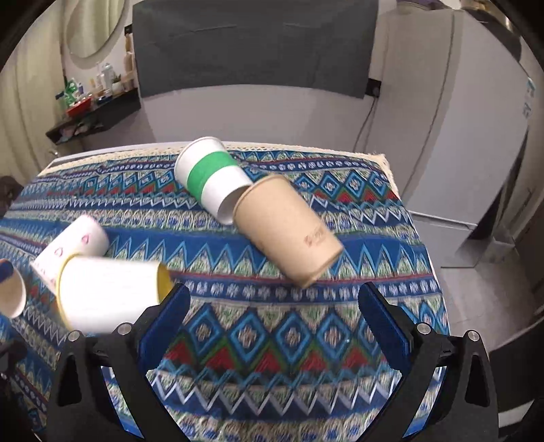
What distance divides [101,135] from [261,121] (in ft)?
3.809

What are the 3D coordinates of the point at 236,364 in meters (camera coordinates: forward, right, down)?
(0.136, -0.027, 0.108)

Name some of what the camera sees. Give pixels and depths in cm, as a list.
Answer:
- green-banded cup [211,177]: 20.3 cm
- brown cup [286,231]: 16.2 cm

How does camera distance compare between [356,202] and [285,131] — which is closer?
[356,202]

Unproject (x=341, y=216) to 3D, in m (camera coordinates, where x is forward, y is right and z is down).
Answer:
(0.238, 0.083, -0.012)

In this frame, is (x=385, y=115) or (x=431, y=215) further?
(x=385, y=115)

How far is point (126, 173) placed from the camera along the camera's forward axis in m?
0.303

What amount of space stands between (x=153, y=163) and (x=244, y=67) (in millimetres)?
725

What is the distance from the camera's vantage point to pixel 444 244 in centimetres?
68.5

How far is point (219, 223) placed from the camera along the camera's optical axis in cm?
23.0

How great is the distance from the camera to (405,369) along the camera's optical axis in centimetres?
5.2

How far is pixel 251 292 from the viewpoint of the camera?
0.589 ft

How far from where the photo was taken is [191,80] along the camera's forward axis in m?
0.778

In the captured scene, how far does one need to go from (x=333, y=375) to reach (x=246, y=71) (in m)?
1.027

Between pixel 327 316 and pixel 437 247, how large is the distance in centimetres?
86.4

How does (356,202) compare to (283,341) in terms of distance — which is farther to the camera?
(356,202)

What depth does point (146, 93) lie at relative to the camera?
818 millimetres

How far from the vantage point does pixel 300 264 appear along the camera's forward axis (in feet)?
0.515
